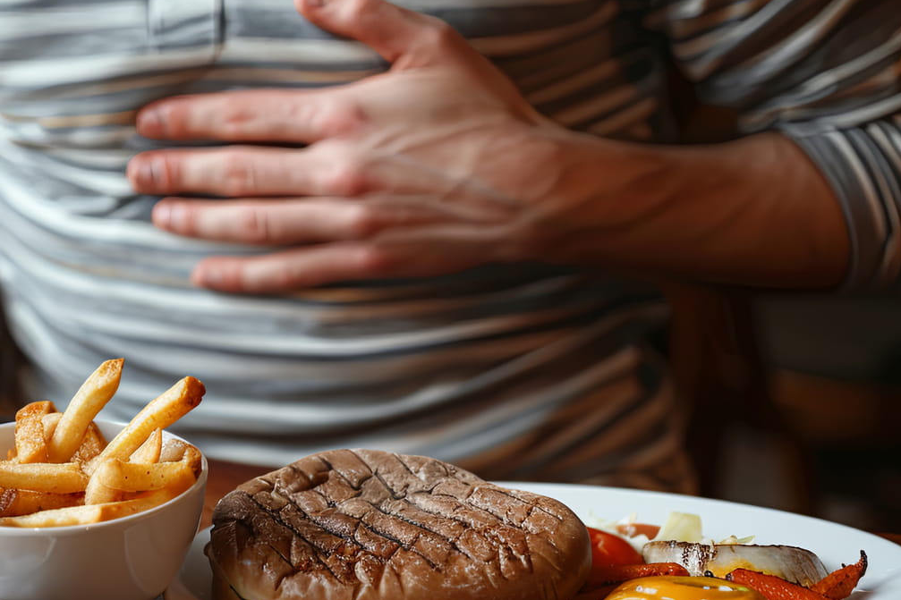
Prompt: Find the depth of point (845, 29). I need it in centimeters. Roughly is fine. Digits only.
Response: 94

Prompt: Please determine whether point (661, 217) is closer to the camera than the white ceramic bowl located at (56, 559). True or false?
Response: false

Prompt: What's the distance between the white ceramic bowl located at (56, 559) and the grilled bun located at (392, 549)? I need it in centimeters. Roughly is fine. Digits only.
Response: 13

Prompt: the bowl of french fries located at (60, 509) further than 100 centimeters from cam
True or false?
Response: false

Prompt: I want the one farther from the camera, the grilled bun located at (392, 549) or point (301, 140).
Response: point (301, 140)

Prompt: Depth of point (745, 69) from the viewer? I need it in centimeters. Roughly is fine. Digits only.
Response: 98

Prompt: In the actual world, the bowl of french fries located at (60, 509) is how far from point (745, 69)? I need it in centimeters. Roughly is fine. Digits only.
Response: 51

